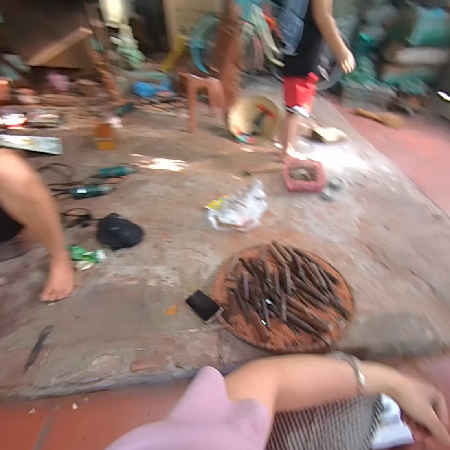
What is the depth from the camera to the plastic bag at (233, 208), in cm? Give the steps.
Edge pixels: (211, 226), (266, 195)
True span across the line of sight ≈ 30.7 cm
Span in the image = √((266 - 211)² + (226 - 195)²) = 63 px
Focal length ≈ 240 px
Distance = focal length · true span / span in the image = 240 · 30.7 / 63 = 117.0 cm
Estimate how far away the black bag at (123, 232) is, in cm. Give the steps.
Edge pixels: (95, 232), (144, 232)
True span across the line of sight ≈ 20.5 cm
Span in the image = 144 - 95 = 49 px
Distance = focal length · true span / span in the image = 240 · 20.5 / 49 = 100.4 cm
